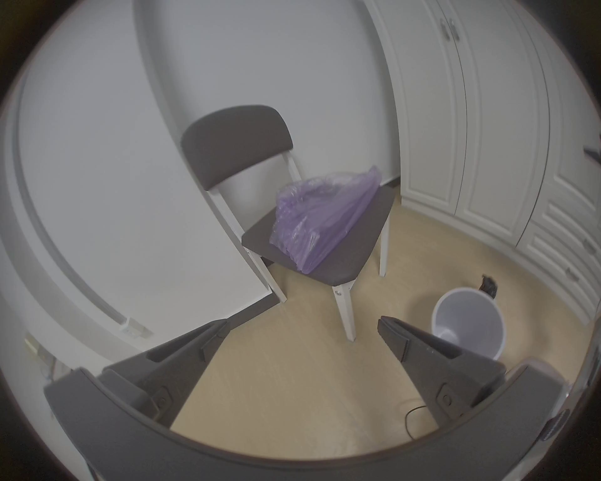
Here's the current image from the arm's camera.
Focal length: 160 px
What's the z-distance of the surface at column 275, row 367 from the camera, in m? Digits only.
0.542

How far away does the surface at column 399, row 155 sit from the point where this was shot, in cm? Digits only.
113.2

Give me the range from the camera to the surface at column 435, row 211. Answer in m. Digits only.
0.833

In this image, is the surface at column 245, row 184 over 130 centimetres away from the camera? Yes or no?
no

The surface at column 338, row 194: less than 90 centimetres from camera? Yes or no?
yes

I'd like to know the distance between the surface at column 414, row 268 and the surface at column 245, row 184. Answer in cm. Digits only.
91.0

